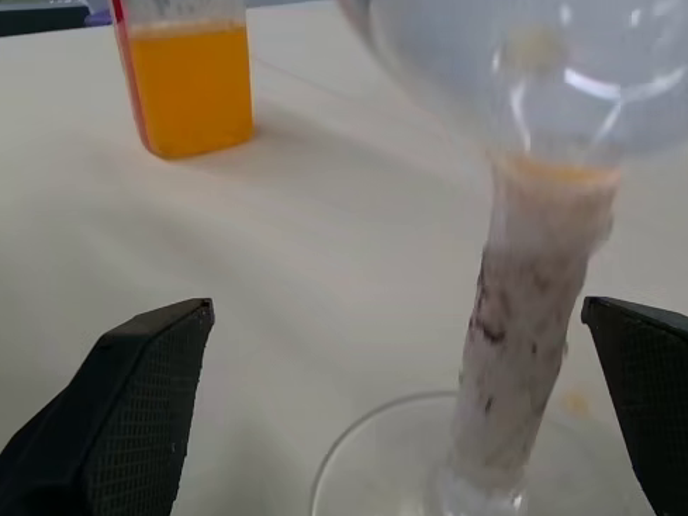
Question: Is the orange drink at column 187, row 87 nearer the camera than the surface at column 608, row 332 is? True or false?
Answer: false

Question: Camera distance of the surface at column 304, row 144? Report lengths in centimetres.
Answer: approximately 30.0 centimetres

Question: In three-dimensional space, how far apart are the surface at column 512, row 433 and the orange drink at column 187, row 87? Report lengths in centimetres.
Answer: approximately 23.7 centimetres

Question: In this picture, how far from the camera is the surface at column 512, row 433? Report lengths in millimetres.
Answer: approximately 97 millimetres

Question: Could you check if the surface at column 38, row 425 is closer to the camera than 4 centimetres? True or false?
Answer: false

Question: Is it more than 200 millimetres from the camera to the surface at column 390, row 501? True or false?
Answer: false

